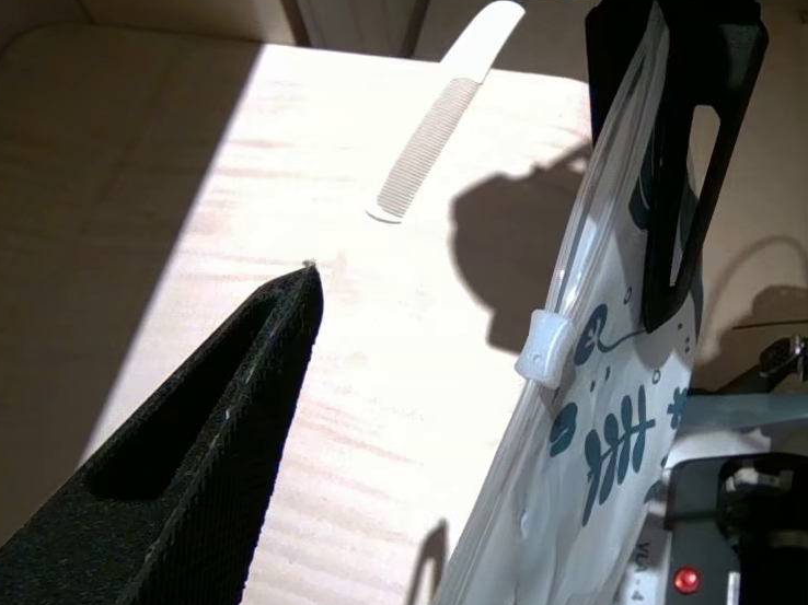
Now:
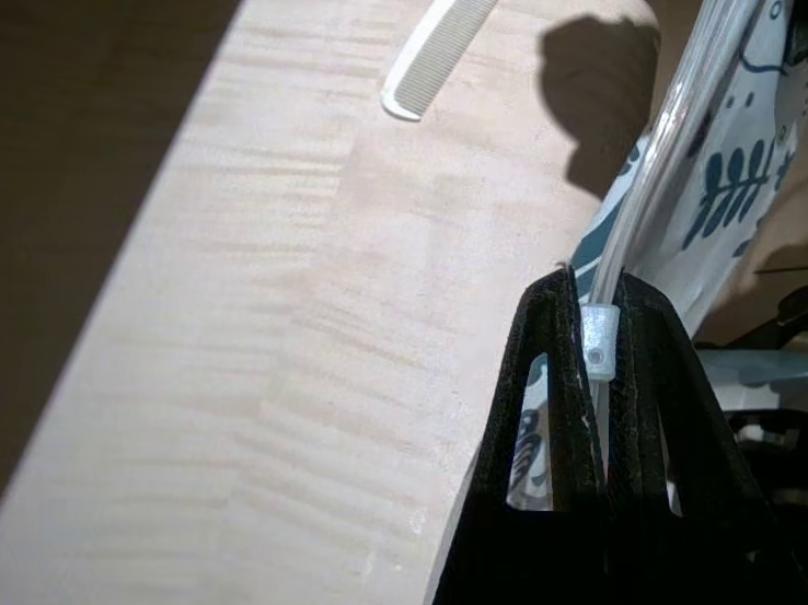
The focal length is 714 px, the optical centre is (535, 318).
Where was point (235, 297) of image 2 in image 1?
hidden
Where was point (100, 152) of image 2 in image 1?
[104, 266]
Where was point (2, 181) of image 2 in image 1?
[14, 297]
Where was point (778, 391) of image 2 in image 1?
[770, 434]
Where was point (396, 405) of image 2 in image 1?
[386, 497]
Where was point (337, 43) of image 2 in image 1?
[322, 151]
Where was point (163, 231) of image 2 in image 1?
[165, 339]
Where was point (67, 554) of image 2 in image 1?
out of view
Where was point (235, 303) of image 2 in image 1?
hidden
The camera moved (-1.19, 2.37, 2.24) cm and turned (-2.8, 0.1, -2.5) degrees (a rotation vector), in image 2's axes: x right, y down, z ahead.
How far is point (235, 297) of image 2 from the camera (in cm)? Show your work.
Match in image 1: hidden, so can't triangulate
Estimated depth ~ 29.4 cm
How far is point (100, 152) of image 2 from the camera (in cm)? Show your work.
Match in image 1: (104, 266)
Lens distortion: small
Corrected for the turn = (104, 266) rotated by (2.8, -0.1, 2.5) degrees = (103, 212)
Disparity in y = 212 - 152 = 60 px
Pixels from centre = 212 - 318 = -106 px
Depth = (focal length * move down - pixels from centre * move ahead) / disparity = (714 * 2.37 - (-106) * 2.24) / 60 = (1692.18 - (-237.44)) / 60 = 1929.62 / 60 = 32.2 cm
